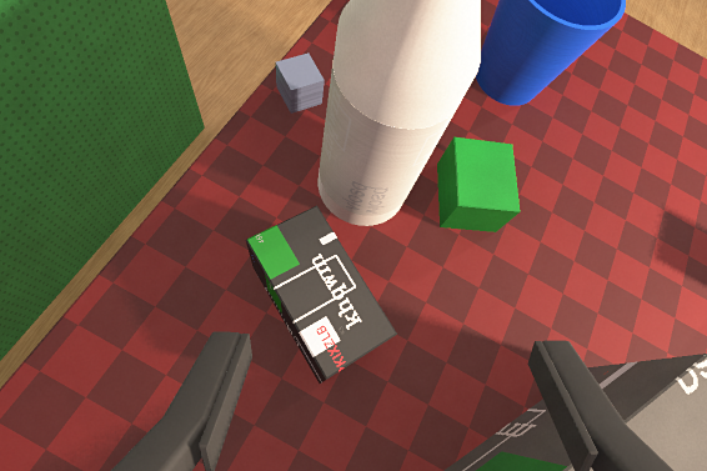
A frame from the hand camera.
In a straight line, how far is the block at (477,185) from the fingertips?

14.1 cm

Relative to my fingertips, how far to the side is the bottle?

Right: 0.5 cm

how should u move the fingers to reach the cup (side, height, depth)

Right: 9.0 cm / up: 7.4 cm / forward: 17.6 cm

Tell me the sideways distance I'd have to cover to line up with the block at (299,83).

Left: 4.9 cm

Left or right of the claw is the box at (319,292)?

Left

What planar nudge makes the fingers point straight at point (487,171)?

Right: 6.1 cm / up: 0.6 cm

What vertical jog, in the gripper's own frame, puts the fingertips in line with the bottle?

Up: 7.4 cm

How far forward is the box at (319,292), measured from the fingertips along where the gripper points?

6.0 cm

